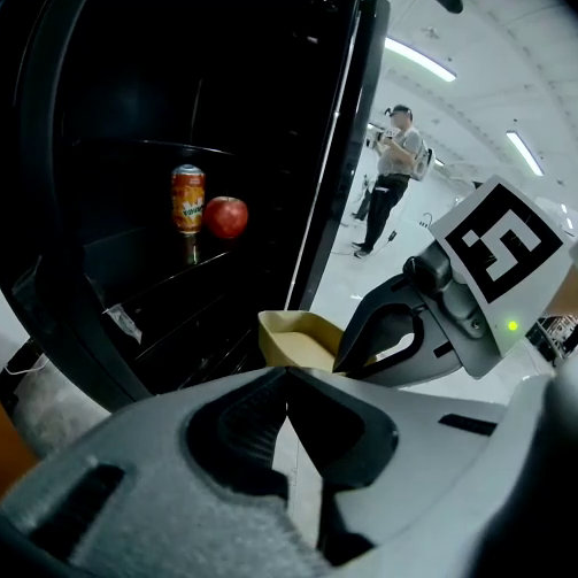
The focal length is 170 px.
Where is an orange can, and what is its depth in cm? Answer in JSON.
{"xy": [187, 178], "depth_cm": 23.3}
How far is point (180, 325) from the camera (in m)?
0.353
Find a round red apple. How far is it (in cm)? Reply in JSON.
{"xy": [226, 215], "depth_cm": 26.8}
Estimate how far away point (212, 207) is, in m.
0.263
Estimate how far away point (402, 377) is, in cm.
10.2
